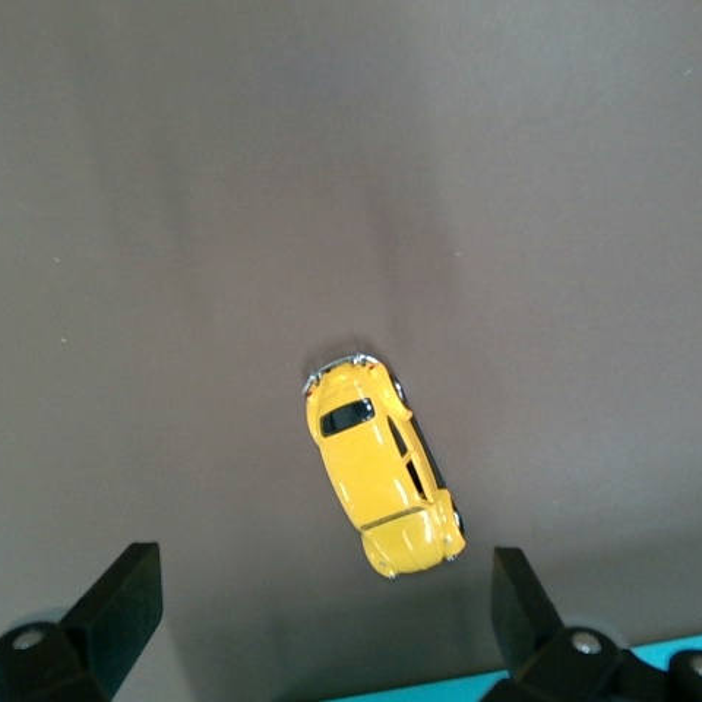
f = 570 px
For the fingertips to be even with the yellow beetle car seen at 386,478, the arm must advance 8.8 cm.
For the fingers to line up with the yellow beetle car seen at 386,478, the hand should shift 1.9 cm right.
